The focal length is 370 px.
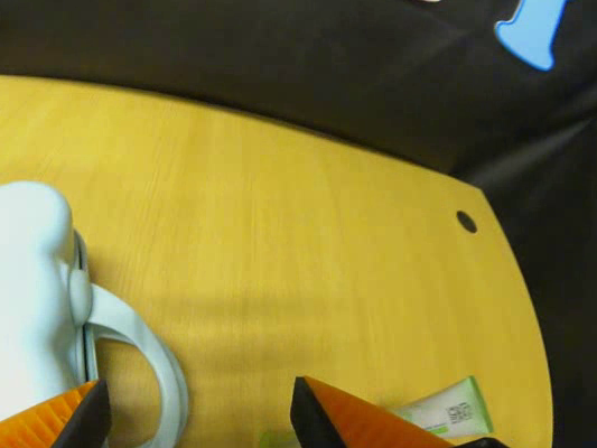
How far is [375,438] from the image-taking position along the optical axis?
9.7 centimetres

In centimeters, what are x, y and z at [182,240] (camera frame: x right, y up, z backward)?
(-11.8, -1.9, -34.9)

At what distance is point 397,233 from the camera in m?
0.490

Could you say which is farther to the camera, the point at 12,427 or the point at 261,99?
the point at 261,99

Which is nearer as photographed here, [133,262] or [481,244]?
[133,262]

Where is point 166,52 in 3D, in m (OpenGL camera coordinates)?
(-0.167, 0.278, -0.425)

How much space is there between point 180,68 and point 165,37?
0.060m

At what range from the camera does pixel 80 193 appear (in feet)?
1.081

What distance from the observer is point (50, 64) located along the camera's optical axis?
0.408 meters

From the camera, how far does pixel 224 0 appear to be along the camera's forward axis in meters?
0.365

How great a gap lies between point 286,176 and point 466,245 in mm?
327

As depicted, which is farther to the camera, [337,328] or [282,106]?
[282,106]

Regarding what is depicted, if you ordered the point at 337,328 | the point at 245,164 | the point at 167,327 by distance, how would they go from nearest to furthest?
the point at 167,327, the point at 337,328, the point at 245,164

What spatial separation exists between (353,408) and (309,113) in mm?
486

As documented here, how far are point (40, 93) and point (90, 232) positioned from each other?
30.2 centimetres

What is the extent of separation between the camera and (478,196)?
682 mm

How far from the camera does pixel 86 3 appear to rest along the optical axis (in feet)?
1.100

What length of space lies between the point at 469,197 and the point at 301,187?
0.391 metres

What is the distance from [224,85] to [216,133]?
8.8 centimetres

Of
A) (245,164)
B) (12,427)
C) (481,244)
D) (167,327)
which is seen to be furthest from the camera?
(481,244)

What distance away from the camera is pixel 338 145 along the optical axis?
1.877 ft

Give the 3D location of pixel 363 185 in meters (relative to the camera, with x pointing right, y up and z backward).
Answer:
(0.098, 0.064, -0.526)

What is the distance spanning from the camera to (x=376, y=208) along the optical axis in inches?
19.88
